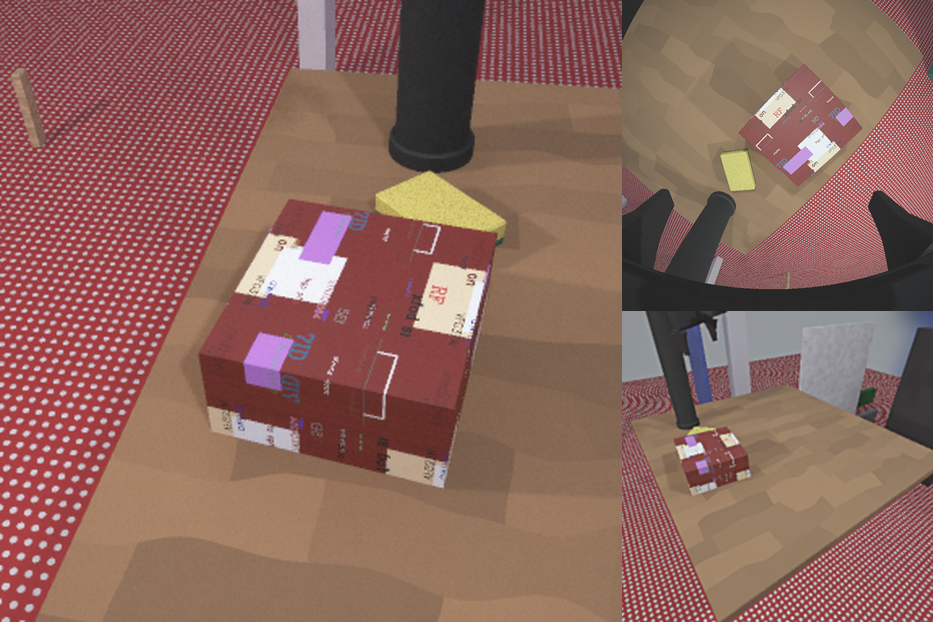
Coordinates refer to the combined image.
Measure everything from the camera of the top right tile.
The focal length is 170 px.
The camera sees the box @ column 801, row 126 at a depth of 0.317 meters.
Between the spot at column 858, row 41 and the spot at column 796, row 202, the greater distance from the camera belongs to the spot at column 796, row 202.
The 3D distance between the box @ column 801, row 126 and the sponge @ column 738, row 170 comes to 0.199 meters.
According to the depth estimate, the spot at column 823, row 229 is 1.669 meters from the camera.
